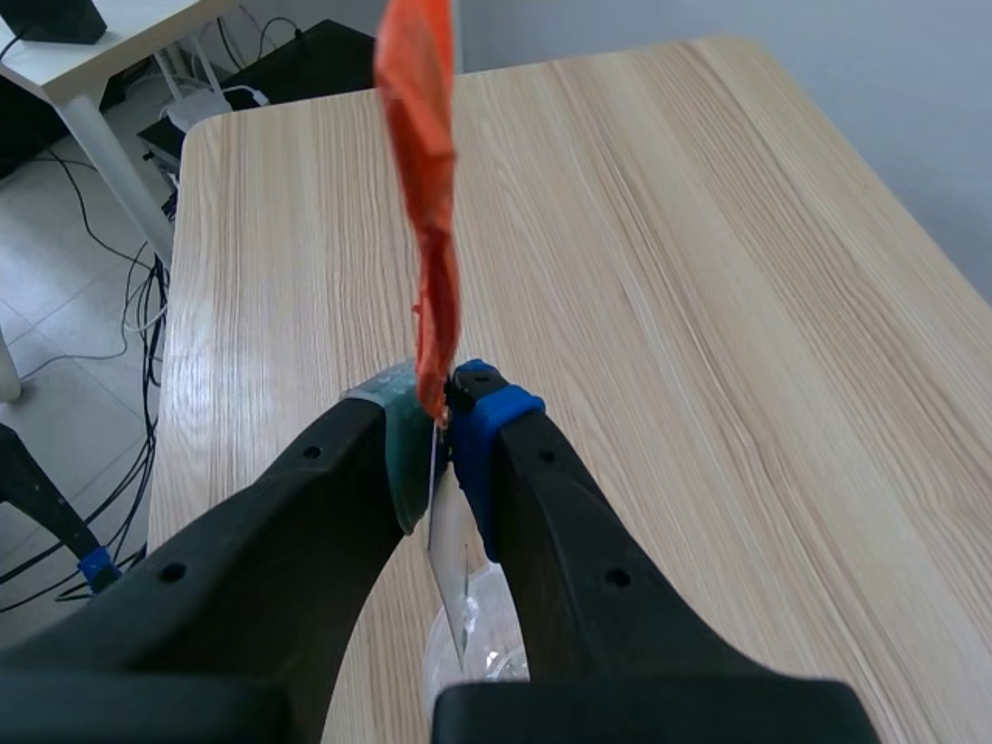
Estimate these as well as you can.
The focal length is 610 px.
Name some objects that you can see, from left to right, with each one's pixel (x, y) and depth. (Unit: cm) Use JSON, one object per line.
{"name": "white table", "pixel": [73, 78], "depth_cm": 81.7}
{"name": "white power adapter", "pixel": [199, 106], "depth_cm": 120.7}
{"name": "clear plastic cup", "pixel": [495, 650], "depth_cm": 31.6}

